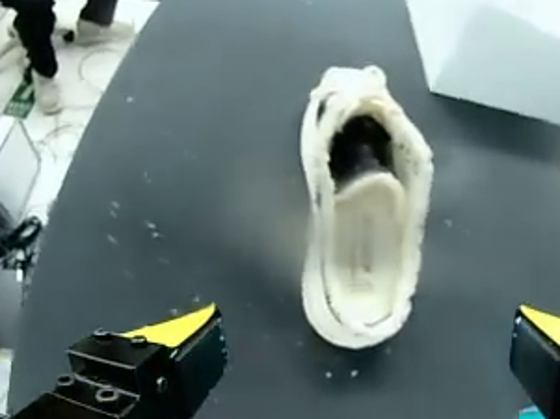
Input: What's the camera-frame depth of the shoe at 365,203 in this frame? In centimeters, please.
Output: The camera is 29.2 centimeters from the shoe at 365,203.
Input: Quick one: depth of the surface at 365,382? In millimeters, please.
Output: The surface at 365,382 sits about 275 millimeters away.
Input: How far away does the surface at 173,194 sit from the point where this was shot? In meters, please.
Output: About 0.340 meters.
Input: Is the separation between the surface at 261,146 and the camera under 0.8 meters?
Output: Yep
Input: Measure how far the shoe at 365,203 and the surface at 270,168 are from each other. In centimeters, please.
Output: Just about 10.9 centimeters.
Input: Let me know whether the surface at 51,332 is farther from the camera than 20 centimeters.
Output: Yep
